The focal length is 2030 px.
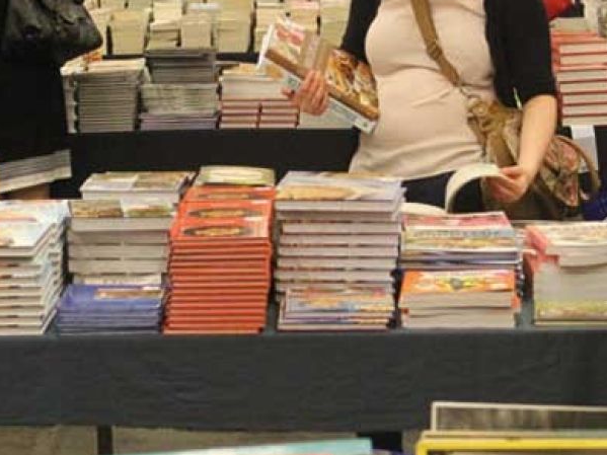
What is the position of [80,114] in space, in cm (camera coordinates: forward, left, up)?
(624, 69, 35)

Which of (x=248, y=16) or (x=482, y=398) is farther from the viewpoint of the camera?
(x=248, y=16)

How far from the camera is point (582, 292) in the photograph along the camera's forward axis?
12.5 feet

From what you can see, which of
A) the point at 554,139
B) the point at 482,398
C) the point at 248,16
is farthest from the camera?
the point at 248,16

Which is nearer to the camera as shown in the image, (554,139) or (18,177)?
(554,139)

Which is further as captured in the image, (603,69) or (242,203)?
(603,69)

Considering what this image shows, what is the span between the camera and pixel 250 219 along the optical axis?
12.5 ft

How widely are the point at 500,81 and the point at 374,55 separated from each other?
267 mm

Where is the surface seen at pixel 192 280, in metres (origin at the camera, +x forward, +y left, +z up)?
(3.75, 0.21, -0.10)

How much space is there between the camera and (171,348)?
3.72 metres

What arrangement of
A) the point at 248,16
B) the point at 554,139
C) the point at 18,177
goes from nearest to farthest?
the point at 554,139 < the point at 18,177 < the point at 248,16

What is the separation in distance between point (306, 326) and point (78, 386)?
44 cm

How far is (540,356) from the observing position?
146 inches

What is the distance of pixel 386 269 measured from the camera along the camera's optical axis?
378 cm

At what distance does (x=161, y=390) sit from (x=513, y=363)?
64 centimetres

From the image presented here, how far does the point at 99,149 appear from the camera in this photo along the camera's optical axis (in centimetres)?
623

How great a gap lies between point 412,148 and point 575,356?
736mm

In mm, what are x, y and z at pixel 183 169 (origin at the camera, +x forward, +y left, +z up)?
(6280, 370, 179)

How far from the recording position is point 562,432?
2.24 meters

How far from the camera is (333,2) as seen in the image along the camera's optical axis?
8.09 metres

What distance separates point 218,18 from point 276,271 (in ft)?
13.4

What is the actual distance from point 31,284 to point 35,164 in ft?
6.24

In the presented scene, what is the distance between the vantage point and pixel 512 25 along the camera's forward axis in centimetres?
416
